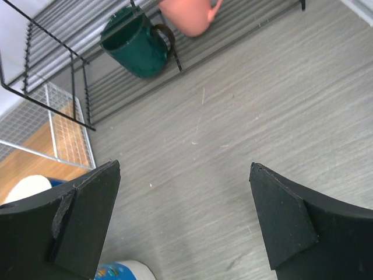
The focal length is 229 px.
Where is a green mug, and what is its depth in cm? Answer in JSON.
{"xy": [137, 46], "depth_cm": 34.5}
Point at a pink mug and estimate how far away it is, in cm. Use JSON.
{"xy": [190, 14], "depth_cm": 34.8}
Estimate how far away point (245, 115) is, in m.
0.322
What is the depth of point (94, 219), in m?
0.111
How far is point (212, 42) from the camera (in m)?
0.388
